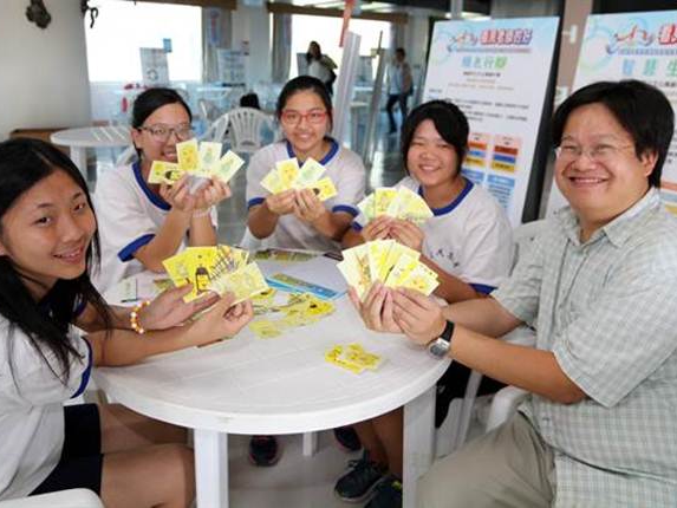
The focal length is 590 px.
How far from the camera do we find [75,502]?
3.25ft

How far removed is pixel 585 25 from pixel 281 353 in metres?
2.18

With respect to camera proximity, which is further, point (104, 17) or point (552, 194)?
point (104, 17)

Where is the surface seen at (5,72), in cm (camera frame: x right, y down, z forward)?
(-361, -196, 624)

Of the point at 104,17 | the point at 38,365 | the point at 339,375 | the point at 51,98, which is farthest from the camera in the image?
the point at 104,17

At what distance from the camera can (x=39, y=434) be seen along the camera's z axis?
125 cm

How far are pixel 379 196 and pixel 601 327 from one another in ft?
2.72

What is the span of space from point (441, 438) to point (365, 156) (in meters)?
6.47

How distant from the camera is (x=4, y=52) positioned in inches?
243

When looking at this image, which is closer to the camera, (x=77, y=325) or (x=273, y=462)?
(x=77, y=325)

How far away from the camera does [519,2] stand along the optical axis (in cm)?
358

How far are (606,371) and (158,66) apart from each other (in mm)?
7100

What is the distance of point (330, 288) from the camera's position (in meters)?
1.83

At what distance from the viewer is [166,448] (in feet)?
4.61

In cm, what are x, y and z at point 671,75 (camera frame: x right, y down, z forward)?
(127, -68, 227)

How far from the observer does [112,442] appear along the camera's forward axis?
1.57m

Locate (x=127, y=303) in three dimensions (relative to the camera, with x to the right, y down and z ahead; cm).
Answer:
(-62, 14, 169)

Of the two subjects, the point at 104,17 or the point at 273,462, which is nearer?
the point at 273,462

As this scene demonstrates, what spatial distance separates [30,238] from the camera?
1.14 metres

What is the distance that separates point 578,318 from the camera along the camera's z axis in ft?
4.18

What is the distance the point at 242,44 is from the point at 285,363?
525 inches

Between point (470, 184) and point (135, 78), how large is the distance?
1191 cm

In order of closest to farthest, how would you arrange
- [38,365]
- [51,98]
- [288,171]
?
1. [38,365]
2. [288,171]
3. [51,98]
